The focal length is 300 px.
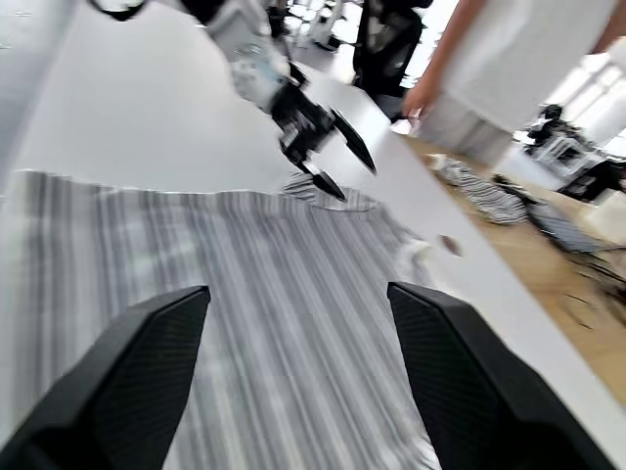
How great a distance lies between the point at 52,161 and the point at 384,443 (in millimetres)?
388

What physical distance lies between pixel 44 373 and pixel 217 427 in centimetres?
10.9

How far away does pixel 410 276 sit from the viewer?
0.376 meters

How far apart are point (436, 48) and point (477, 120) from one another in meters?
0.231

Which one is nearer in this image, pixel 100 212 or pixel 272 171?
pixel 100 212

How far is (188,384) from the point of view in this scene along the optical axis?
0.088m

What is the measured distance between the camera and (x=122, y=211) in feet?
0.898

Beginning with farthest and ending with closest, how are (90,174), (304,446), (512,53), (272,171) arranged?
(512,53), (272,171), (90,174), (304,446)

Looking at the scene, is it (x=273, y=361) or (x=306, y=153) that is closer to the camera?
(x=273, y=361)

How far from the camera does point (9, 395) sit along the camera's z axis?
0.163 meters

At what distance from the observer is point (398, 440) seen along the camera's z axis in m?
0.239

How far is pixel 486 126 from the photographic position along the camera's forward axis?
0.859m

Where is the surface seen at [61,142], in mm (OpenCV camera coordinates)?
(-254, -116, 300)

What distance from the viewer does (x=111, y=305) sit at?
21.8 cm

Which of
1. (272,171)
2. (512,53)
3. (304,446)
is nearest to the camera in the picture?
(304,446)

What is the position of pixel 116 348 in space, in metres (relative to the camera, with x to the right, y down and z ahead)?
(-0.040, 0.019, 0.061)

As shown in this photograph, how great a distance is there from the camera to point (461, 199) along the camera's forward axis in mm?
628

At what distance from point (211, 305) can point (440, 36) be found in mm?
964

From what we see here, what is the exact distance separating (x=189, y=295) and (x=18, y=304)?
0.628 feet

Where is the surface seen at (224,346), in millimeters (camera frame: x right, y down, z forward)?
(-67, 70, 232)

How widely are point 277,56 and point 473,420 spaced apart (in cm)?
38.2

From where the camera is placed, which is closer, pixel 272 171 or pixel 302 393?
pixel 302 393

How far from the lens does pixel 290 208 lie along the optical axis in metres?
0.373
